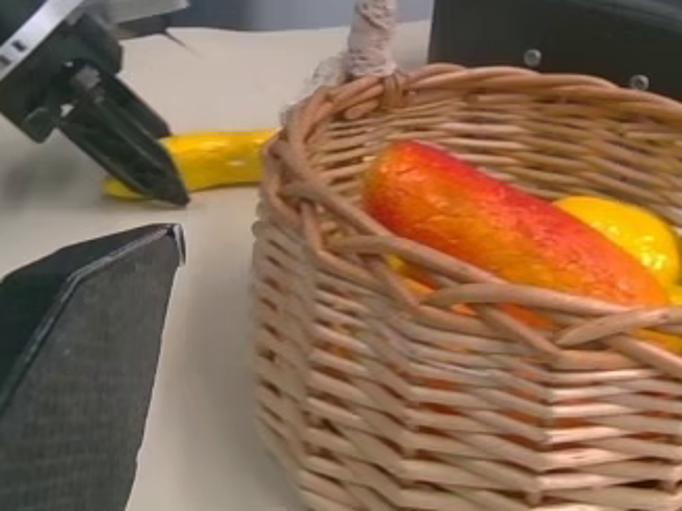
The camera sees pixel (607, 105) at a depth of 0.34 meters.
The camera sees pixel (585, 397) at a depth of 0.19 meters.
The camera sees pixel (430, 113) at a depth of 0.35 meters.
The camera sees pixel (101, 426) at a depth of 0.08 meters.
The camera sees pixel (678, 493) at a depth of 0.20 meters.
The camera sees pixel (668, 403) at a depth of 0.19 meters.
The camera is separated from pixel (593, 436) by 0.20 meters.
